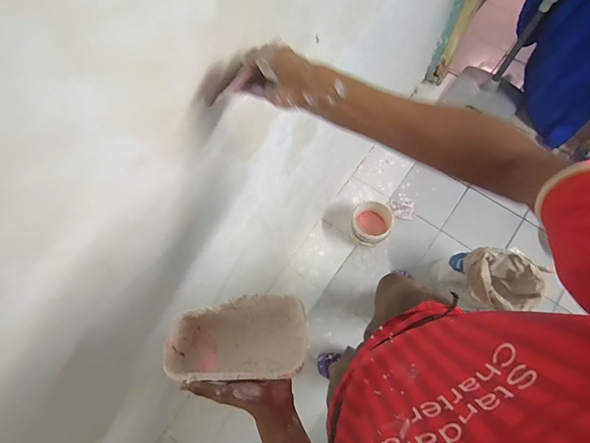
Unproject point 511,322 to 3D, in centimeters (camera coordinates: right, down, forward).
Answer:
(23.7, 11.0, 36.1)

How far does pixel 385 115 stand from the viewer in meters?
0.384

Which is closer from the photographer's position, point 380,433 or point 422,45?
point 380,433

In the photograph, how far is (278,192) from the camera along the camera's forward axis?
3.365 ft

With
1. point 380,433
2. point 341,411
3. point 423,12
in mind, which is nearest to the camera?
point 380,433

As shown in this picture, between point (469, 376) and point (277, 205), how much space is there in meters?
0.791

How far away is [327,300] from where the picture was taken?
1.542m

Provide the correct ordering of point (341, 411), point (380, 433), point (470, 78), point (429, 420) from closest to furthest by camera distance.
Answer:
point (429, 420) → point (380, 433) → point (341, 411) → point (470, 78)

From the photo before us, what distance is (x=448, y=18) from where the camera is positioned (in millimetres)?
1462

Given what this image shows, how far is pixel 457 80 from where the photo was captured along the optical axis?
172.8 cm

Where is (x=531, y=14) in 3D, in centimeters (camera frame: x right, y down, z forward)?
(99.5, -86.8, 139.2)

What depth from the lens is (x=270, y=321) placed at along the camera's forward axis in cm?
50.4

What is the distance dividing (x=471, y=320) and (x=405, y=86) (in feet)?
5.759

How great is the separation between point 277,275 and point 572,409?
130.3 centimetres

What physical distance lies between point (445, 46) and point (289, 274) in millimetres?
1341

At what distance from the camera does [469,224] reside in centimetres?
147.8

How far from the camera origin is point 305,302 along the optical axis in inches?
61.29

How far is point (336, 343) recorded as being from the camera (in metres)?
1.495

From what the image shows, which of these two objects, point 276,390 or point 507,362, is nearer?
point 507,362

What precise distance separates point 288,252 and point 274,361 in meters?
1.110

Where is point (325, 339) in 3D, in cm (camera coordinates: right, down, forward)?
(13.8, 53.7, 150.5)

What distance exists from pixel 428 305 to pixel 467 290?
755mm

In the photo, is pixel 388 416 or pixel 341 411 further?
pixel 341 411
